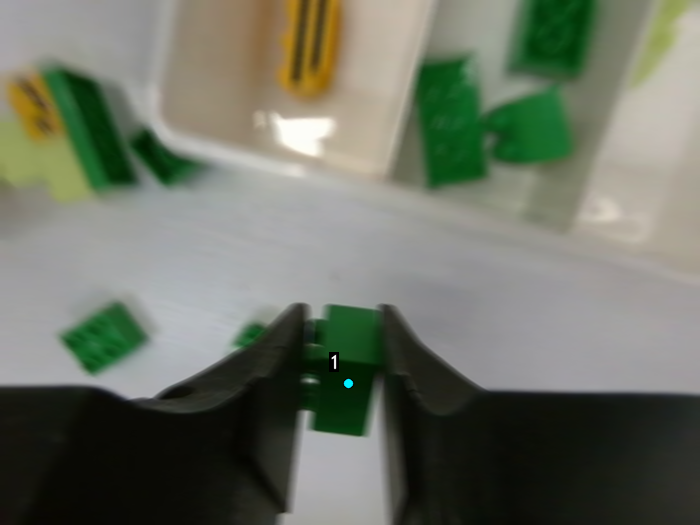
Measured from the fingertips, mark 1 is 2.5 centimetres away.
